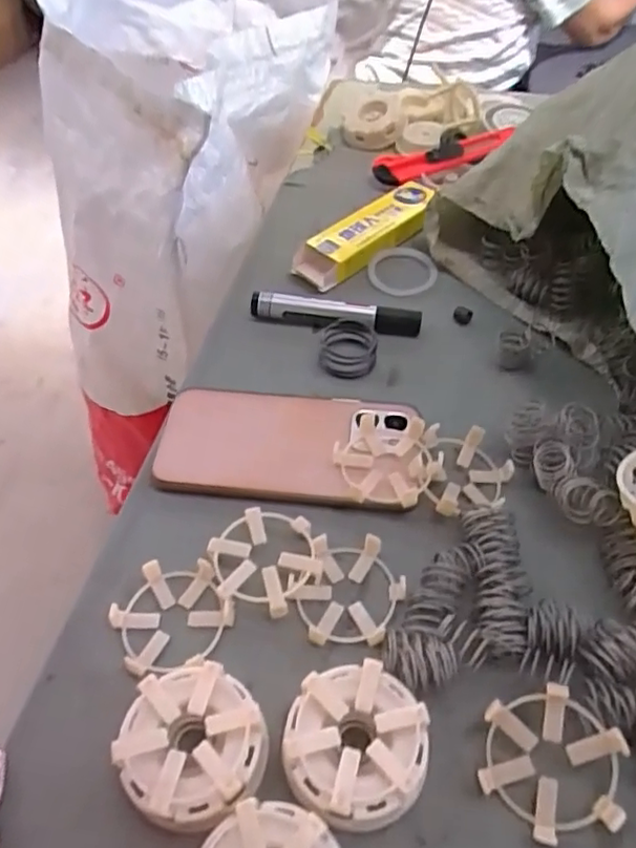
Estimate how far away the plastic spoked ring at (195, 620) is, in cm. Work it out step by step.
Endpoints: (107, 618), (234, 618)
Actual size ≈ 6.7 cm
Size in the image = 234 - 107 = 127 px
Focal length ≈ 650 px
Depth = focal length × actual size / size in the image = 650 × 6.7 / 127 = 34.3 cm
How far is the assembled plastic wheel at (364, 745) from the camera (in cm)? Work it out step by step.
Endpoints: (366, 658), (366, 831)
Actual size ≈ 8.0 cm
Size in the image = 831 - 658 = 173 px
Depth = focal length × actual size / size in the image = 650 × 8.0 / 173 = 30.1 cm
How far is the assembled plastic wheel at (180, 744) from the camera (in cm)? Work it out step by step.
Endpoints: (194, 657), (193, 832)
Actual size ≈ 8.1 cm
Size in the image = √((194 - 193)² + (832 - 657)²) = 175 px
Depth = focal length × actual size / size in the image = 650 × 8.1 / 175 = 30.1 cm
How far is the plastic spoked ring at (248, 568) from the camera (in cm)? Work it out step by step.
Endpoints: (211, 562), (321, 562)
Actual size ≈ 6.2 cm
Size in the image = 321 - 211 = 110 px
Depth = focal length × actual size / size in the image = 650 × 6.2 / 110 = 36.6 cm
